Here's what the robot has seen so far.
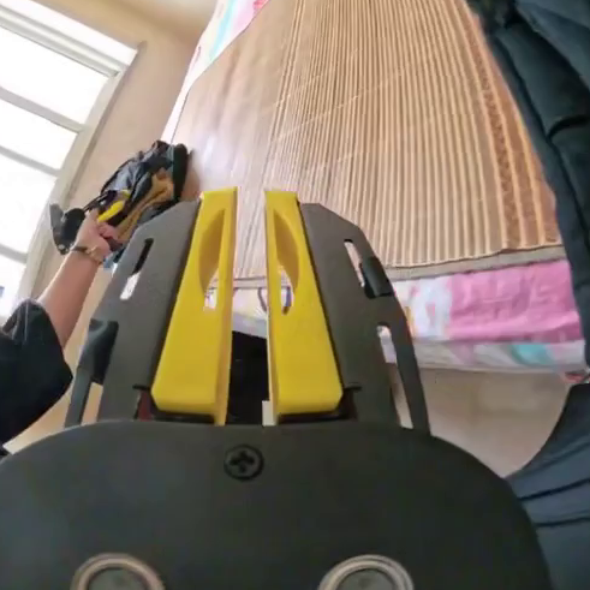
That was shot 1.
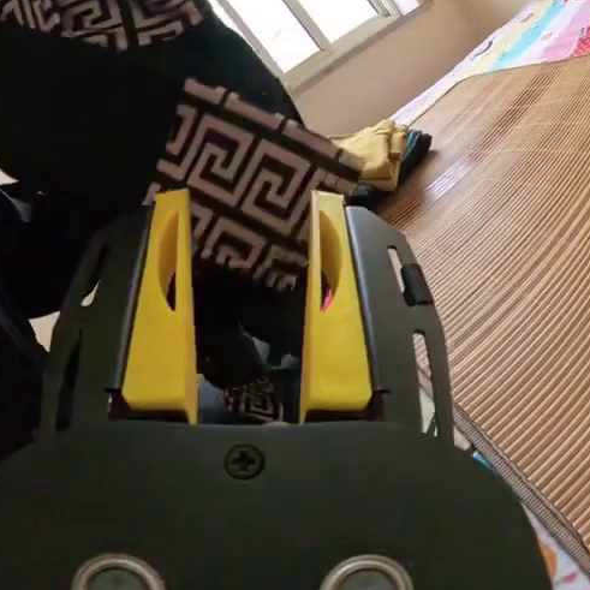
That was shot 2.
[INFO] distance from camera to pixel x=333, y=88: 1363 millimeters
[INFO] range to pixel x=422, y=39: 1316 millimeters
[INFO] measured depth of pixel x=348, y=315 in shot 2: 81 millimeters
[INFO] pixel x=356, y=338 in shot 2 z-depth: 77 millimeters
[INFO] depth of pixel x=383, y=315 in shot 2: 82 millimeters
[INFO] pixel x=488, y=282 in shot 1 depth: 223 millimeters
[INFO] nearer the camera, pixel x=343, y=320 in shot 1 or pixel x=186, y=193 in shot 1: pixel x=343, y=320 in shot 1
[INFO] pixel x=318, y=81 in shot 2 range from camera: 1341 millimeters
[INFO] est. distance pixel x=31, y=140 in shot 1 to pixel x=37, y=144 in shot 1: 48 millimeters
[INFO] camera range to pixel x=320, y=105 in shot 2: 1387 millimeters
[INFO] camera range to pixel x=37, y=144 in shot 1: 1307 millimeters
